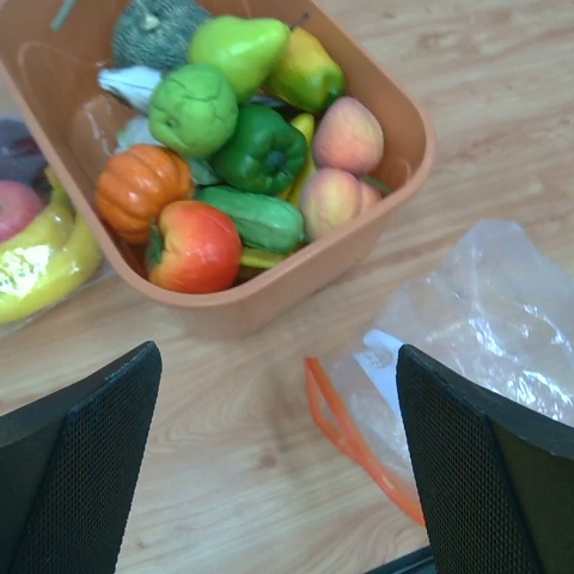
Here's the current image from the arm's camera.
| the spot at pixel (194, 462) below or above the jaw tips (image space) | below |
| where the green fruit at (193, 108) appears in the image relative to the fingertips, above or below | above |
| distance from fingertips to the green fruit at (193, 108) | 25.2 centimetres |
